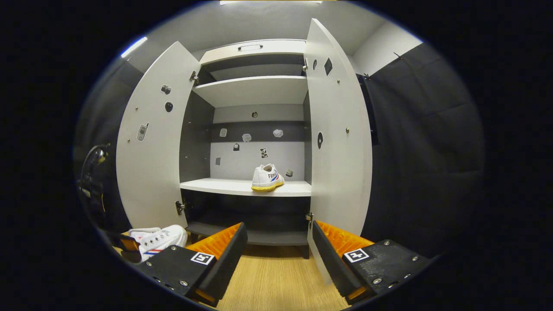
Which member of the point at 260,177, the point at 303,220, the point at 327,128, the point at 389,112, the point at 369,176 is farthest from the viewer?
the point at 389,112

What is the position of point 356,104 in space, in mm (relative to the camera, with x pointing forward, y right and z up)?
(145, 105, 81)

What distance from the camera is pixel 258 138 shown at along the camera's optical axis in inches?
27.18

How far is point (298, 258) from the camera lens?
40.8 cm

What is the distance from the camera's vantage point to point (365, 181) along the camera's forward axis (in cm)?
13.9

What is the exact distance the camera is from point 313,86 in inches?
13.88

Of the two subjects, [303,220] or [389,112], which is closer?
[303,220]

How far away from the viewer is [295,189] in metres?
0.448

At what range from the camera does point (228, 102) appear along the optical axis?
640 millimetres

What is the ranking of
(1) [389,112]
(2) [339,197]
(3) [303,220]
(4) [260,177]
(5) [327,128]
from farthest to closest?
1. (1) [389,112]
2. (3) [303,220]
3. (4) [260,177]
4. (5) [327,128]
5. (2) [339,197]

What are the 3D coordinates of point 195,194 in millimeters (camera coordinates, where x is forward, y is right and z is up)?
(518, -365, -181)

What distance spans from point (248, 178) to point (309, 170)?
1.024 ft

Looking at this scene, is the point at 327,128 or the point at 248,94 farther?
the point at 248,94

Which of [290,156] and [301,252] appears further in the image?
[290,156]

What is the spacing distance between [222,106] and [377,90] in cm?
121.9

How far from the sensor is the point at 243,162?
27.09 inches

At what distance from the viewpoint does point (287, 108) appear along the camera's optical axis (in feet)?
2.269

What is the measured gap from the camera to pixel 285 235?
0.432 m

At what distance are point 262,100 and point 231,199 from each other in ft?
1.979

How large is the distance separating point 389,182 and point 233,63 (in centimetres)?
126.9

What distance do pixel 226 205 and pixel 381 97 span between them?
55.92 inches

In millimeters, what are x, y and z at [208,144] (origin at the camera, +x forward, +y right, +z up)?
(661, -362, 87)

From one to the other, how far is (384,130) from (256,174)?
1.008 m
